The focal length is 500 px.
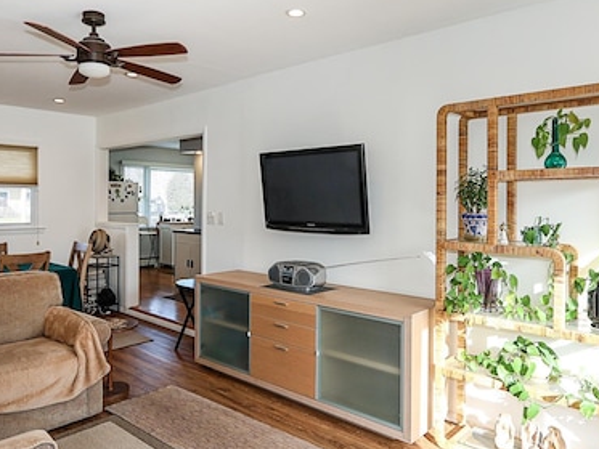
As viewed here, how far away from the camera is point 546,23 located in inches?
113

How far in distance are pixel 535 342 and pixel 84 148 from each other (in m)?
5.63

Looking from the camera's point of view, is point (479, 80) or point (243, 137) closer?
point (479, 80)

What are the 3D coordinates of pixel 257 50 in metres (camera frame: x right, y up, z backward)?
(-0.31, 1.28, -3.62)

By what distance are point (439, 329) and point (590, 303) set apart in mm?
768

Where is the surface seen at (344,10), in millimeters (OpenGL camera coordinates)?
(257, 1257, -2909)

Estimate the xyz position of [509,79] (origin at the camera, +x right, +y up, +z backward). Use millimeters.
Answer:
(1240, 863, -3004)

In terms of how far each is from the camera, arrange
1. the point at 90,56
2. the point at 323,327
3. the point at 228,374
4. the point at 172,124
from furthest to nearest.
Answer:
the point at 172,124
the point at 228,374
the point at 323,327
the point at 90,56

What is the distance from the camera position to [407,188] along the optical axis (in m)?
3.42

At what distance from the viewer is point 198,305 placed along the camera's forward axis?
13.9ft

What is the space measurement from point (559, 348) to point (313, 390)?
1510mm

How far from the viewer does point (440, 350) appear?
2.94 m

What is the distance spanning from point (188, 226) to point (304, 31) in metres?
6.74

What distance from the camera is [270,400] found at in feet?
11.7

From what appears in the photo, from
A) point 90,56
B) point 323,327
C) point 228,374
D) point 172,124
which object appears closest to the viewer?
point 90,56

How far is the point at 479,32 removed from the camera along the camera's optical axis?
3.11 metres

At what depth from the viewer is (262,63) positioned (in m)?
3.96

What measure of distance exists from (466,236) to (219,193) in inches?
102

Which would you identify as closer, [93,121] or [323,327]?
[323,327]

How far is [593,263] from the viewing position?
274cm

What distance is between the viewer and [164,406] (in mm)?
3416

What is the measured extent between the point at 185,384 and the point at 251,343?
0.62 meters

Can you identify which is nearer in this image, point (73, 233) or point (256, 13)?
point (256, 13)
